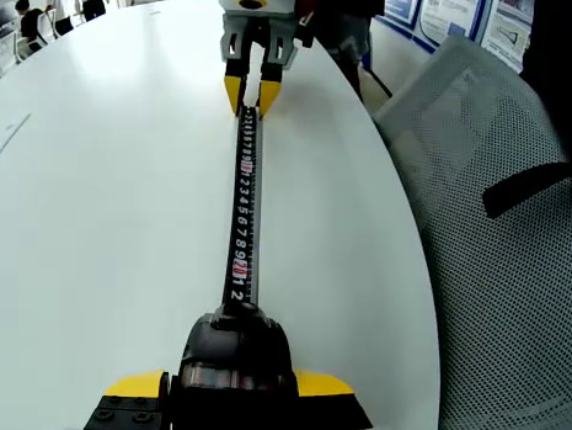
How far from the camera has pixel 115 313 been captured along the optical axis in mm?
147

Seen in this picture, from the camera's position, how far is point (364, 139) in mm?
302

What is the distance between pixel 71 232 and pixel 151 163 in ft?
0.35

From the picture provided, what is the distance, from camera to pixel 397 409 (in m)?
0.14

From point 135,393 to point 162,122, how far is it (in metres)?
0.29

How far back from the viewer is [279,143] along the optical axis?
272mm

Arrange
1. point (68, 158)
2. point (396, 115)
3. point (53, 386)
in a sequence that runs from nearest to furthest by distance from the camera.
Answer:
point (53, 386)
point (68, 158)
point (396, 115)

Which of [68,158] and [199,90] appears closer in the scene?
[68,158]

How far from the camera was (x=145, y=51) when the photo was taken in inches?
17.49

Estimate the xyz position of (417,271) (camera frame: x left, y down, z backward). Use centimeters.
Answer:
(-11.9, 4.6, -20.7)

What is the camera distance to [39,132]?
0.26 meters

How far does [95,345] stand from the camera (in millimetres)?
130

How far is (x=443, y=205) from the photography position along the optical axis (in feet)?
0.84

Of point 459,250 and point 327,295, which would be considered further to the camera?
point 459,250

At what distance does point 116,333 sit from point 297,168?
214 mm

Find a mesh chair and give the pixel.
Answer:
(527,254)

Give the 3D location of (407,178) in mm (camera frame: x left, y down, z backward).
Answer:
(-155, -49, -302)

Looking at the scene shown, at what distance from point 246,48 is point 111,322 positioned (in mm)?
311

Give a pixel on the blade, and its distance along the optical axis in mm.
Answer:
(246, 198), 219 mm
